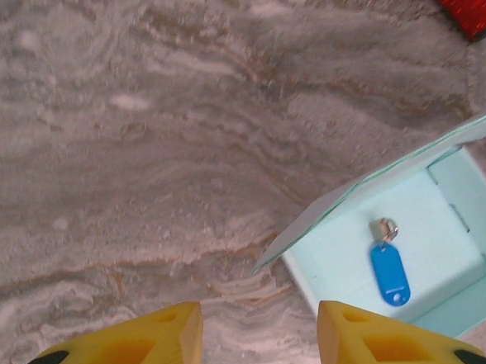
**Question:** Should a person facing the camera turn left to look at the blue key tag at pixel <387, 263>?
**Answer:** yes

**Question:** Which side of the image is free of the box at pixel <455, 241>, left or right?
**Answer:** left

